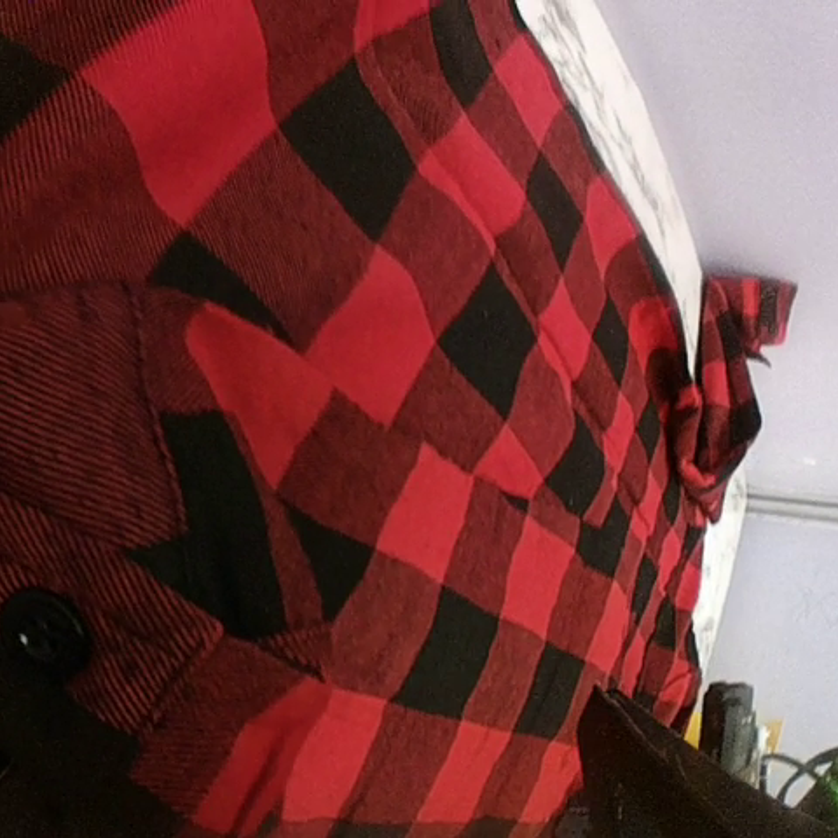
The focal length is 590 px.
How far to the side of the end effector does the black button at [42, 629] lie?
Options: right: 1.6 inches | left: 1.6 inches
left: 1.6 inches
